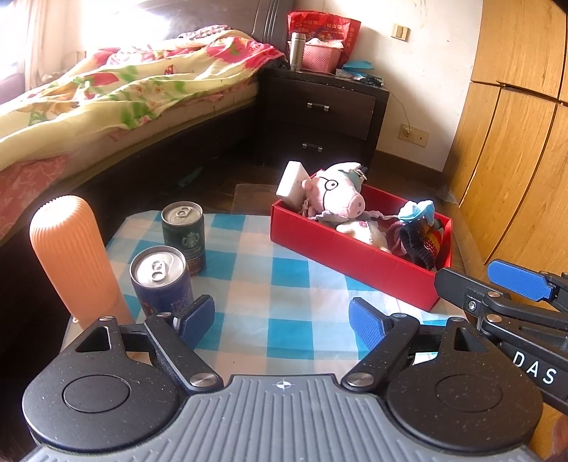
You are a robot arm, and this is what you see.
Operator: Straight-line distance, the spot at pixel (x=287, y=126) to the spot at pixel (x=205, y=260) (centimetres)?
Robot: about 87.8 centimetres
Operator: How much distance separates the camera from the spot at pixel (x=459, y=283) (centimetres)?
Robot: about 11.5 centimetres
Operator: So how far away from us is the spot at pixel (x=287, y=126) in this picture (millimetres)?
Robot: about 1063 millimetres
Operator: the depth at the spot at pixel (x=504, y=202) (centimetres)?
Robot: about 59.5 centimetres
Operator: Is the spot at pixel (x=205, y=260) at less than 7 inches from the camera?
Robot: nope
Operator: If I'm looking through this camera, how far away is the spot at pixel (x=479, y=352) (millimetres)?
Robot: about 65 millimetres
